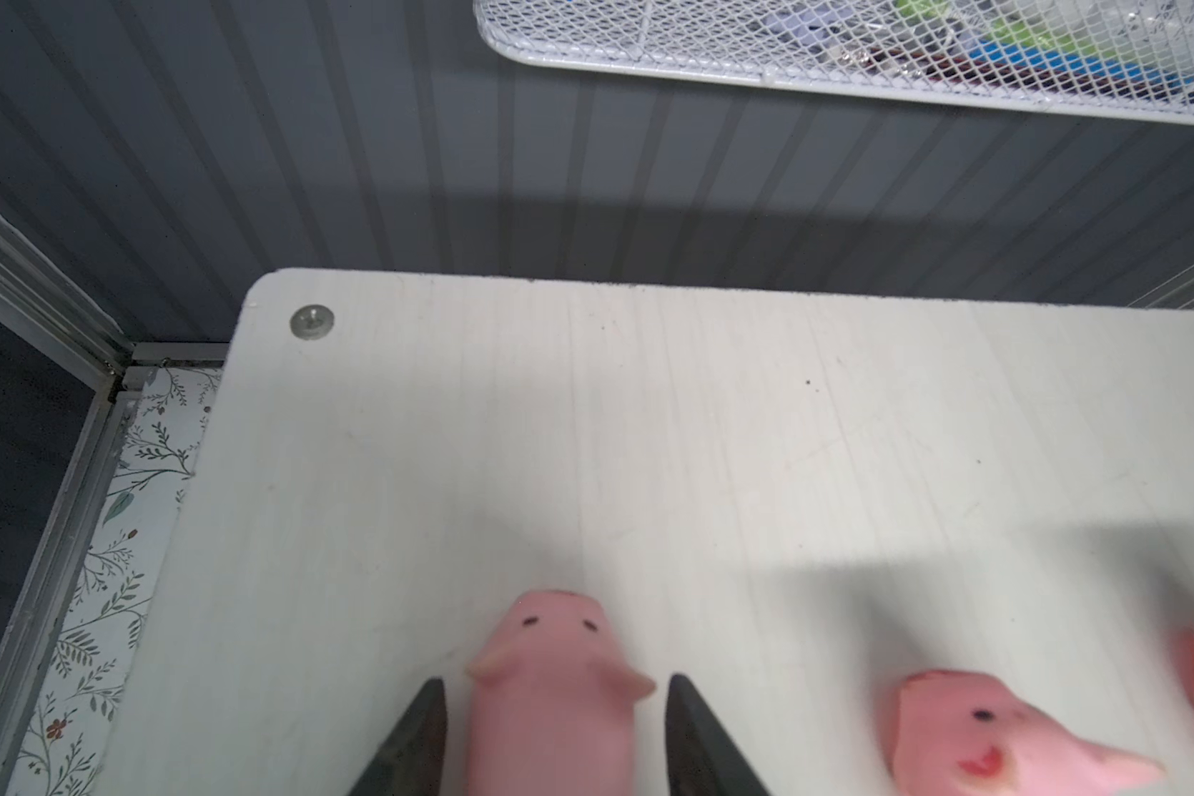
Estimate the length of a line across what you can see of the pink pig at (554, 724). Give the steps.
True size ≈ 2.8 cm
Edges: (468, 724), (634, 724)
Apparent size = 634 − 468 = 166 px
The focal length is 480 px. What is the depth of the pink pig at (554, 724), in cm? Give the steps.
Distance = focal length × true size / apparent size = 480 × 2.8 / 166 = 8.1 cm
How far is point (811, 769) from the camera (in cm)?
10.3
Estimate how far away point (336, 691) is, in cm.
10.1
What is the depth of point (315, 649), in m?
0.104
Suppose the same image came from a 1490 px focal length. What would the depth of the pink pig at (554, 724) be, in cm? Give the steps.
Distance = focal length × true size / apparent size = 1490 × 2.8 / 166 = 25.1 cm
